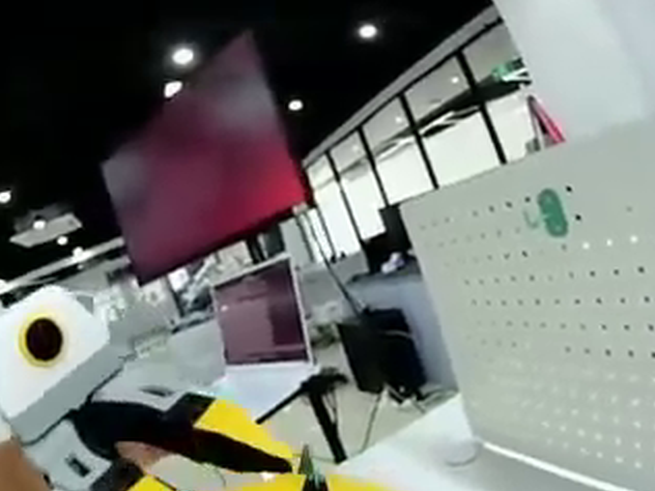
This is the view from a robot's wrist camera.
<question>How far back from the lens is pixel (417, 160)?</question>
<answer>Maybe 4.87 m.</answer>
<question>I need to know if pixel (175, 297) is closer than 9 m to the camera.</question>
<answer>Yes</answer>
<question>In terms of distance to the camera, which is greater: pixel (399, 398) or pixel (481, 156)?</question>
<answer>pixel (481, 156)</answer>
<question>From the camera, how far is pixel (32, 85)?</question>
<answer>Pixel (32, 85) sits about 2.55 m away.</answer>
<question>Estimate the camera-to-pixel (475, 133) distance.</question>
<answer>Its depth is about 4.02 m.</answer>
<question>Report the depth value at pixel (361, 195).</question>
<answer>Depth: 5.74 m.</answer>
